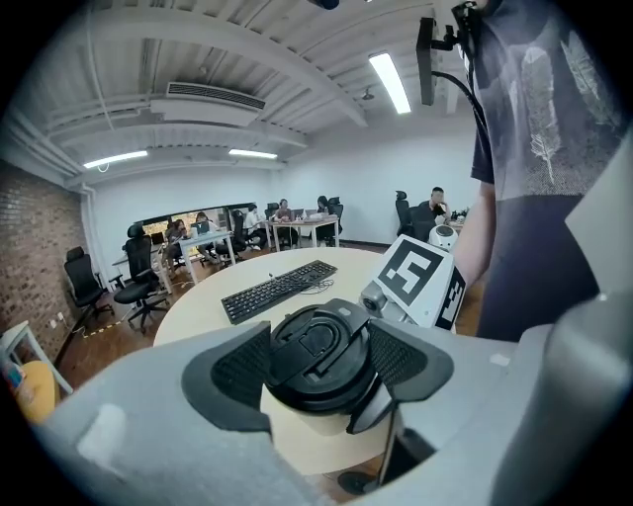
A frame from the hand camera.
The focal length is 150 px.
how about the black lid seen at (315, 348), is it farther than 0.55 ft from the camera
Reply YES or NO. NO.
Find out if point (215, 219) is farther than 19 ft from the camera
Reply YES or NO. NO.
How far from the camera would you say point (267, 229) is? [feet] Roughly 12.8 ft.
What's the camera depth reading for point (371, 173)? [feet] Roughly 9.1 ft.
